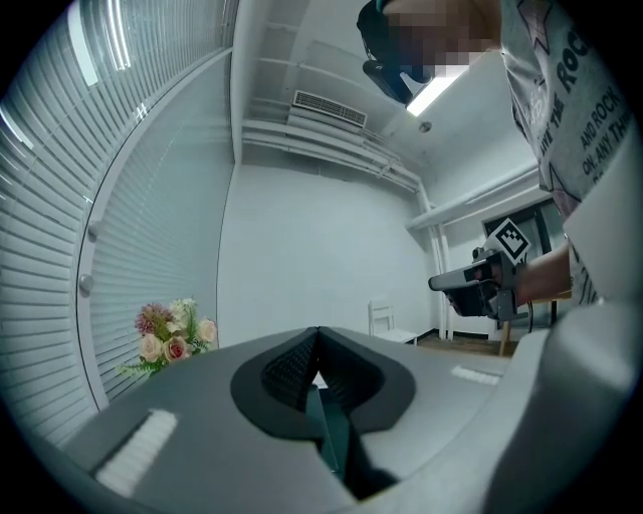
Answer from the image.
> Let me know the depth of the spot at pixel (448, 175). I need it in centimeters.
198.1 centimeters
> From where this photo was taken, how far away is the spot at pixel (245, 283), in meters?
1.349 meters
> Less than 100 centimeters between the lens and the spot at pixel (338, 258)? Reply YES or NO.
NO
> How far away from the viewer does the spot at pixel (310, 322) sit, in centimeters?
154.5 centimeters
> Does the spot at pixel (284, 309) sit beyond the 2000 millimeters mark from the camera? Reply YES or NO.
NO
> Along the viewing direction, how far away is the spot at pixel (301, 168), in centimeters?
199.5 centimeters
